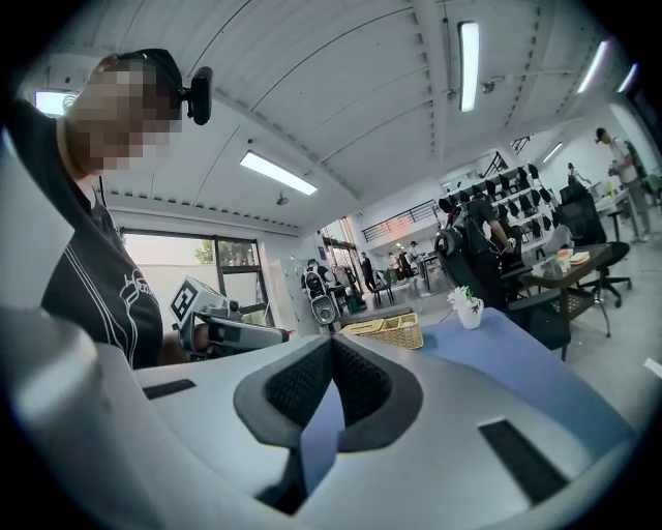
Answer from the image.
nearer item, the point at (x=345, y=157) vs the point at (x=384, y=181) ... The point at (x=345, y=157).
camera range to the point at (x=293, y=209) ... 3.34 m.
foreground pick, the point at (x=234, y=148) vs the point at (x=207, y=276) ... The point at (x=234, y=148).
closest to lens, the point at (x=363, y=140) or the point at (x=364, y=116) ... The point at (x=364, y=116).
